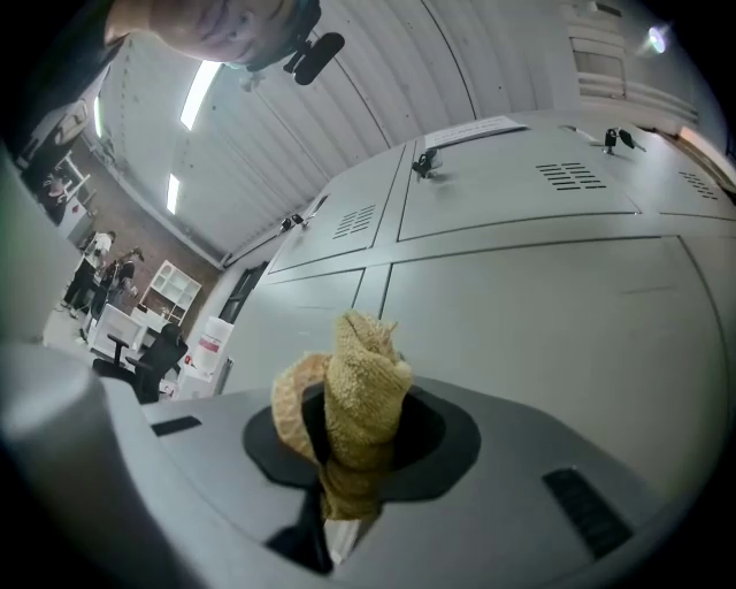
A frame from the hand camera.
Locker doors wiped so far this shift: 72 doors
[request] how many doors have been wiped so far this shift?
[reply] 72 doors have been wiped so far this shift.
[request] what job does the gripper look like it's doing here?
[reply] It seems to be handling a yellowish cloth in front of some metal cabinets, possibly to wipe them down.
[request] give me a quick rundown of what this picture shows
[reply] A fisheye wrist view of a yellowish rolled cloth at the gripper in front of pale metal lockers with keys in their locks, with part of a person's face at the top and a few people and an office chair in the background.
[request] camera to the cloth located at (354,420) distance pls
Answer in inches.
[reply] Approximately 2.6 inches.
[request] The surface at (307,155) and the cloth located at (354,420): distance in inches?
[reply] Approximately 80.9 inches.
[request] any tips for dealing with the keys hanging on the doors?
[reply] Keep clear of them when moving along the doors, since they stick out of the locks and could get snagged or bent.
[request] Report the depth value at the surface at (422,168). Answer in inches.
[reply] Approximately 7.5 inches.
